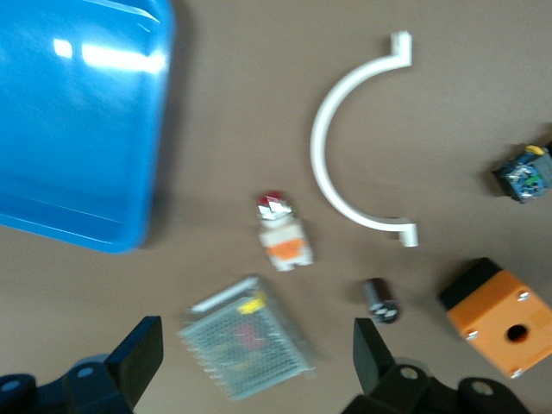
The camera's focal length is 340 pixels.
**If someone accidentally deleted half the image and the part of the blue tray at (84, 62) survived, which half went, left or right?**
Right

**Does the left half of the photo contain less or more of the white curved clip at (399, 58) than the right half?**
Less

